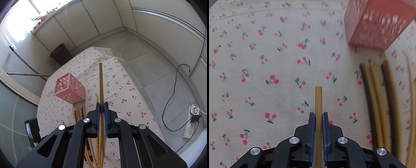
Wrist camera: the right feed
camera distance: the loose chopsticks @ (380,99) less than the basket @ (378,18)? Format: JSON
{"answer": false}
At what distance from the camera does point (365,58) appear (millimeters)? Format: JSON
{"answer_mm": 168}
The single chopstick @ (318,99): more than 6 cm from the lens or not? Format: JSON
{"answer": true}
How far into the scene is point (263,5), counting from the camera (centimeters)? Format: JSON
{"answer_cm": 20.0}
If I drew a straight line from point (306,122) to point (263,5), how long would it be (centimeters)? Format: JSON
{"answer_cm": 22.9}
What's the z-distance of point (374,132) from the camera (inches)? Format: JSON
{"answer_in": 5.1}
